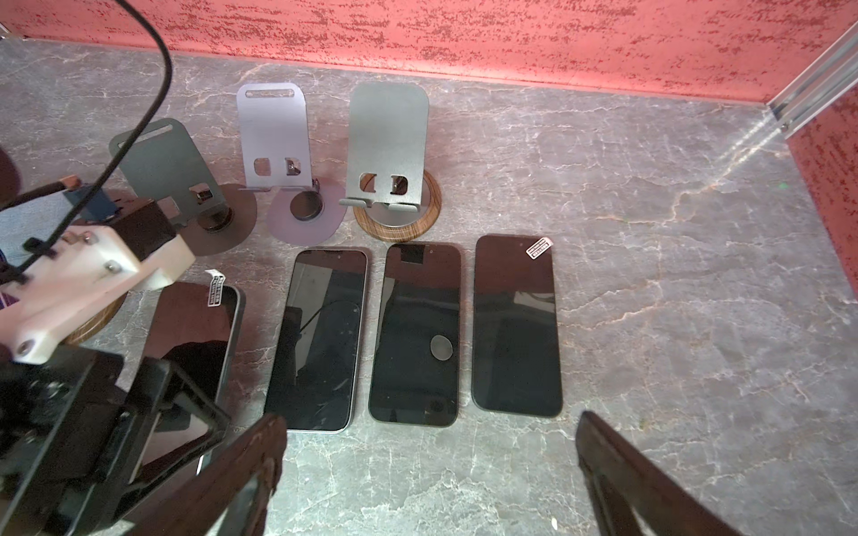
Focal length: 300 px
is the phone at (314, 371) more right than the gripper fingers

no

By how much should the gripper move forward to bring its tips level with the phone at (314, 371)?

around 0.123 metres

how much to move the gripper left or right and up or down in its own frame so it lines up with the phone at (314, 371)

left 0.088 metres; down 0.101 metres

